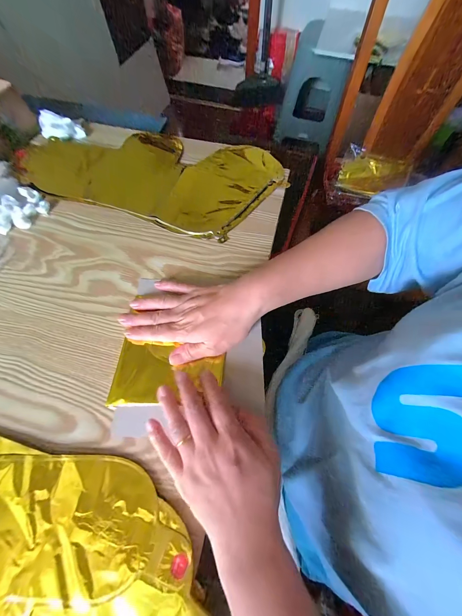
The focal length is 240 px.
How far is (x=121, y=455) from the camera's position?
0.808ft

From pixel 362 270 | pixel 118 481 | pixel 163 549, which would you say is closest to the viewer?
pixel 163 549

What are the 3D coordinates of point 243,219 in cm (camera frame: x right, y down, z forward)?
(2.0, -13.9, 37.3)

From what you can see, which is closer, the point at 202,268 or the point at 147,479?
the point at 147,479

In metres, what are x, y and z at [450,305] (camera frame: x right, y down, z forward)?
(0.197, -0.002, 0.213)

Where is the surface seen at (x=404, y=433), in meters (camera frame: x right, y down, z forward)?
(0.121, 0.087, 0.165)

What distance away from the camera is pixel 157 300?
30.3cm

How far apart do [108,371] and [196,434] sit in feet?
0.447

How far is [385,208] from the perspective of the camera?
0.263 m

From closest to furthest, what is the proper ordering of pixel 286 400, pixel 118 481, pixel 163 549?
1. pixel 163 549
2. pixel 118 481
3. pixel 286 400

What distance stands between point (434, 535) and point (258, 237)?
1.089ft

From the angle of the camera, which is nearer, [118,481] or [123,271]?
[118,481]

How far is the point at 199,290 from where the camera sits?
0.949 feet

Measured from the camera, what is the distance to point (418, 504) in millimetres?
140

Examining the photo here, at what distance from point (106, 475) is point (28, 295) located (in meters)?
0.252

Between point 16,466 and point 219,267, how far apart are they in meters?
0.313

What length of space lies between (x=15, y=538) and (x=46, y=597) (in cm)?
5.6

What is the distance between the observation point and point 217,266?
0.339 m

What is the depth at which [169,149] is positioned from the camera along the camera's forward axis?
0.453 meters

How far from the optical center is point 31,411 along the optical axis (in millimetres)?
265

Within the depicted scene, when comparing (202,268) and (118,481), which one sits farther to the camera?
(202,268)

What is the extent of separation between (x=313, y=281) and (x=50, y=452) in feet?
1.102

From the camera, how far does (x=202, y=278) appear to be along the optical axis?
12.98 inches
